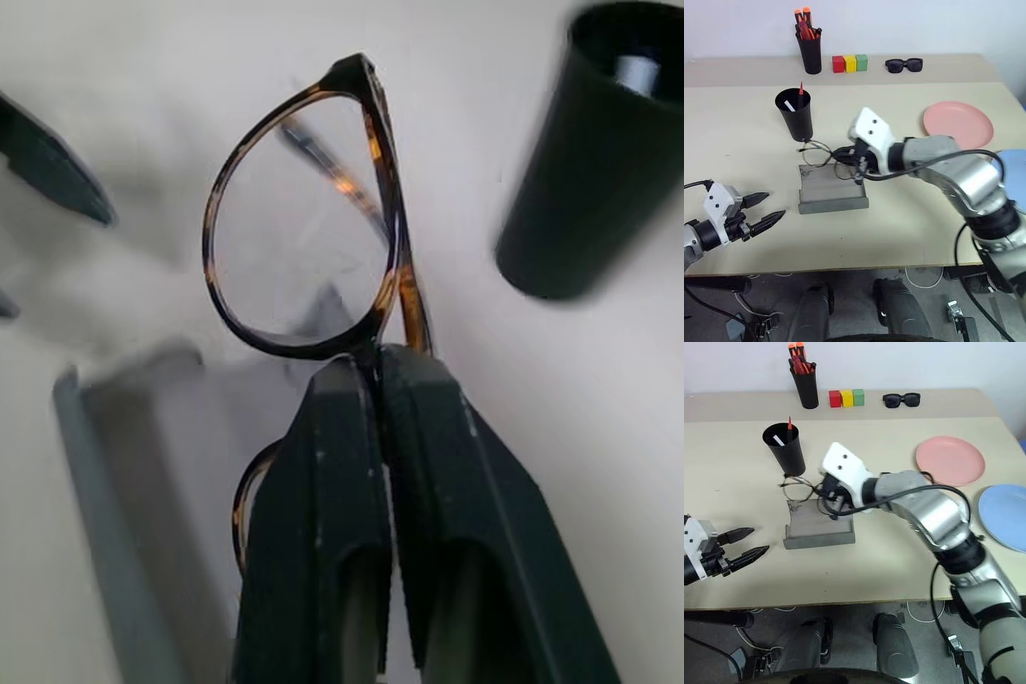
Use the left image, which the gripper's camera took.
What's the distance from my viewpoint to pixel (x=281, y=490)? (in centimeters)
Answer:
6.5 centimeters.
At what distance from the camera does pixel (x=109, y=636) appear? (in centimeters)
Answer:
16.9 centimeters.
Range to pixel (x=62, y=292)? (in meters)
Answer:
0.239 meters.
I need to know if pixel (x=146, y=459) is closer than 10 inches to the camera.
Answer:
Yes.
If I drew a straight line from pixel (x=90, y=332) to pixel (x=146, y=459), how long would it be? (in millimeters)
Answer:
63 millimeters.
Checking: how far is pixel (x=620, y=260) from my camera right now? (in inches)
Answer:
9.8 inches.
